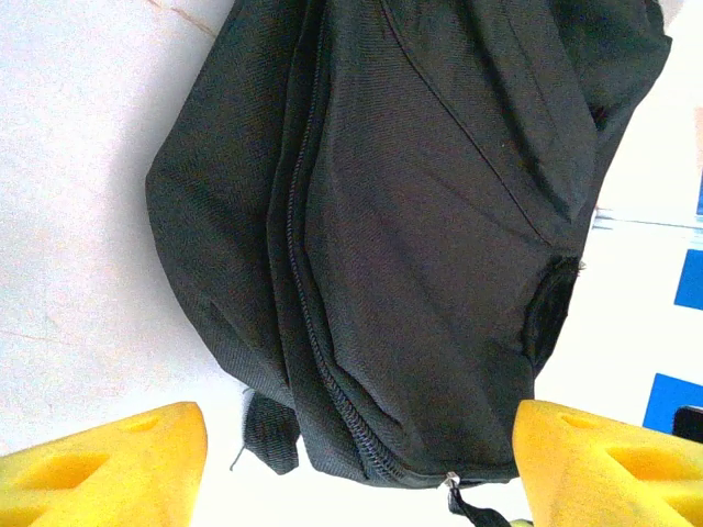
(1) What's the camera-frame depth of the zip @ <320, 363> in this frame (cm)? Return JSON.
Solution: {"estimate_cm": 15.8}
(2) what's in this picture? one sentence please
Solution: a black fabric bag with a long zip lies on a pale surface, with yellow gripper fingers at the bottom corners and some blue patches off to the right.
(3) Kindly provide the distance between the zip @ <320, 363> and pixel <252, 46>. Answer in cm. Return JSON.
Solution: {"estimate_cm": 11.6}
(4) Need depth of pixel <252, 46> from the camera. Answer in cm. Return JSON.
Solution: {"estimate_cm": 15.2}
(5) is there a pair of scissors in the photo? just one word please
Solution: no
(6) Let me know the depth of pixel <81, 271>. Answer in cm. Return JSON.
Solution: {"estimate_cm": 13.9}
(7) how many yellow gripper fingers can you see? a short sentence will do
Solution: there are two yellow gripper fingers.
